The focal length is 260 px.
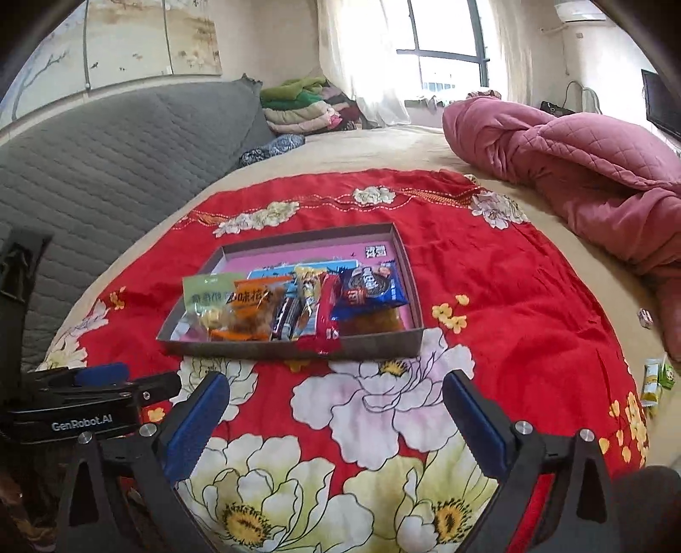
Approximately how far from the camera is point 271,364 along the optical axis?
25.2cm

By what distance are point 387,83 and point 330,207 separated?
2400 millimetres

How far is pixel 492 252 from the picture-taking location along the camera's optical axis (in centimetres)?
33.8

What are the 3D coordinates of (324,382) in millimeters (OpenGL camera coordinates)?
(-12, -78, -231)

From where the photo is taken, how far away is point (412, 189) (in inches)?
20.91

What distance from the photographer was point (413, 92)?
2040mm

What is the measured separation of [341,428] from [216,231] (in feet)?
1.681

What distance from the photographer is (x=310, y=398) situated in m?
0.220

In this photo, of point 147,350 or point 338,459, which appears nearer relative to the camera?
point 338,459

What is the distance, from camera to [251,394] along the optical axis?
230 mm

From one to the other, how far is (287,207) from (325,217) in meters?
0.128

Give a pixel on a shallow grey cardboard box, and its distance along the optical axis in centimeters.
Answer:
(298, 347), 23.1 centimeters

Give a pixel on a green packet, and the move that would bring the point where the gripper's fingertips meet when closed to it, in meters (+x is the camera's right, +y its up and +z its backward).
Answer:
(204, 294), offset (-0.151, 0.041, -0.139)

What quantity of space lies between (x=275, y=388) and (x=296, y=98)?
198.2 cm

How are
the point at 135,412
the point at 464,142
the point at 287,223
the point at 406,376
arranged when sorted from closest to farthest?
the point at 135,412 < the point at 406,376 < the point at 287,223 < the point at 464,142

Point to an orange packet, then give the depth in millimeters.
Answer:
[251,306], 248 millimeters

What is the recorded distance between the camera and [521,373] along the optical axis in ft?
0.627

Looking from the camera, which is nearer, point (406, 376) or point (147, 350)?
point (406, 376)

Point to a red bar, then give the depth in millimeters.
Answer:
(326, 315), 235 millimeters

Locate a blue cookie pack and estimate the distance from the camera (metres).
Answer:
(370, 289), 0.232 metres

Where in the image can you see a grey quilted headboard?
(107,158)

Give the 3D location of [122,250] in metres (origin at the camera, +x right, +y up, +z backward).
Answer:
(-0.660, 0.146, -0.593)

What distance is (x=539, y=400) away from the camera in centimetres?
17.0
